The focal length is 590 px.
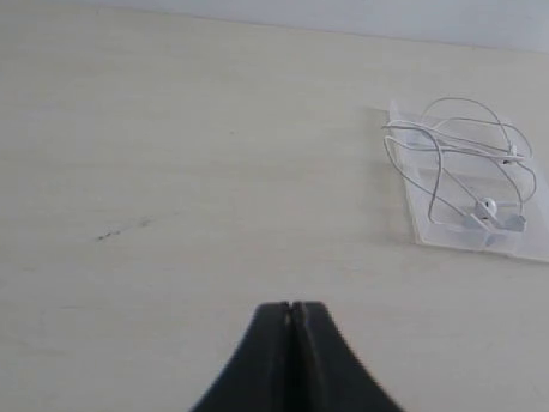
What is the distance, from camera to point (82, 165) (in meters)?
0.413

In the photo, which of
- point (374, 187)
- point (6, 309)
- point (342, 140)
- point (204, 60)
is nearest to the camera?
point (6, 309)

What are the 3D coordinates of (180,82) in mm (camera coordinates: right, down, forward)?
(-84, -111, 527)

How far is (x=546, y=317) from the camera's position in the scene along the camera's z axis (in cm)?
36.8

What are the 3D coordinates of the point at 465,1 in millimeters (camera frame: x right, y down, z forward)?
(219, -234, 670)

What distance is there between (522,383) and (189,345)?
182 millimetres

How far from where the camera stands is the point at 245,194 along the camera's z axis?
41.6cm

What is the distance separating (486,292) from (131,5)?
46.7cm

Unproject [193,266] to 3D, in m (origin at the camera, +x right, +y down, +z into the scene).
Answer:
(-0.048, 0.036, 0.355)

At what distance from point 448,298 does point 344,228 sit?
0.082m

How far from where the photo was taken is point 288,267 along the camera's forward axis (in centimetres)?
36.6

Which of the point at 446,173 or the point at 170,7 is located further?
the point at 170,7

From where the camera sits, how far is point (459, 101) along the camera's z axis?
1.912ft

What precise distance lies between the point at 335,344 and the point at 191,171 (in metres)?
0.341

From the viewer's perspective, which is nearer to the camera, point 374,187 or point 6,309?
point 6,309

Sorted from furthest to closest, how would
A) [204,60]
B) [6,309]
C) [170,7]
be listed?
[170,7] → [204,60] → [6,309]

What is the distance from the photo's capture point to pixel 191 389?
0.959ft

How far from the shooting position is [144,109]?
1.579 ft

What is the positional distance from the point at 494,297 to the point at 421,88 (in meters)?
0.282

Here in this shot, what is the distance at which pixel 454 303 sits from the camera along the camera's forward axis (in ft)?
1.198

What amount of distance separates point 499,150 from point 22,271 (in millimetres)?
395

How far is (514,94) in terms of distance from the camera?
24.37 inches
